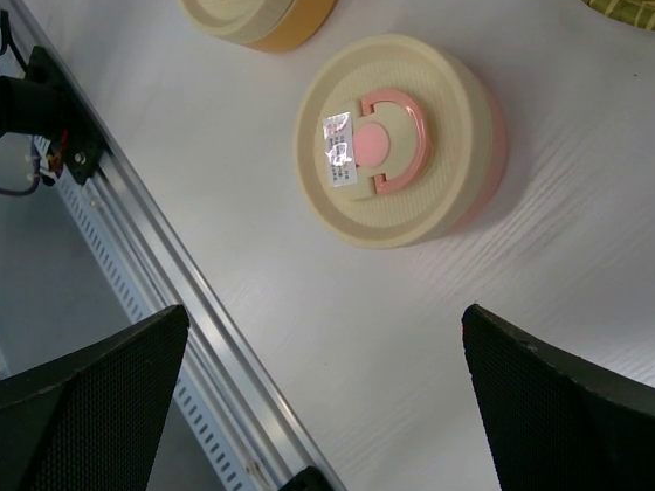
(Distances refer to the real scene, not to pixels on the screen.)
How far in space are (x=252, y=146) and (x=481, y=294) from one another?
22.4cm

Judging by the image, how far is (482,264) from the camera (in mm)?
284

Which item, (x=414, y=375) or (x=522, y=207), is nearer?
(x=522, y=207)

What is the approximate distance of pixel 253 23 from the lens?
305 mm

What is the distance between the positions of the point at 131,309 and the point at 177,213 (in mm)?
136

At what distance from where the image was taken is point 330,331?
0.358m

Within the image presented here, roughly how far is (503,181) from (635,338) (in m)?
0.111

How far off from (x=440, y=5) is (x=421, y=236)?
0.155m

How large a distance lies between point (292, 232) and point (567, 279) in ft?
0.667

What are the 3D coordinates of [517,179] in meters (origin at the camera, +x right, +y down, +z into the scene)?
(0.112, -0.039, 0.269)

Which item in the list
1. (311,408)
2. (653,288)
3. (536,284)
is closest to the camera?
(653,288)

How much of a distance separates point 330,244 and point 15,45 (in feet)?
1.928

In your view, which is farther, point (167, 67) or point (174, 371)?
point (167, 67)

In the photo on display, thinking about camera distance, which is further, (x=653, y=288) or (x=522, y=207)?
(x=522, y=207)

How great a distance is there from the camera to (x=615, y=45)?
23.5 cm

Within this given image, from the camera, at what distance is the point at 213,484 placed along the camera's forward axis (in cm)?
45.1

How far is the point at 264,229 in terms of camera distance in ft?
1.281

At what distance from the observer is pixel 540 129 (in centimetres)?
25.9

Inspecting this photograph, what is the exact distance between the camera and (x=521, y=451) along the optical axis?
0.105 m

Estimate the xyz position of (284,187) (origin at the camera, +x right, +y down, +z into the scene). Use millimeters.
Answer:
(-35, -47, 374)

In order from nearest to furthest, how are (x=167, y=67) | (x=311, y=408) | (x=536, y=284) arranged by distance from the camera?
(x=536, y=284) < (x=311, y=408) < (x=167, y=67)

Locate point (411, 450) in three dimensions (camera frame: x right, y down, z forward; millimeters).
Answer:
(60, 147, 323)

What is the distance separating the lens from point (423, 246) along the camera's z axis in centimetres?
30.7
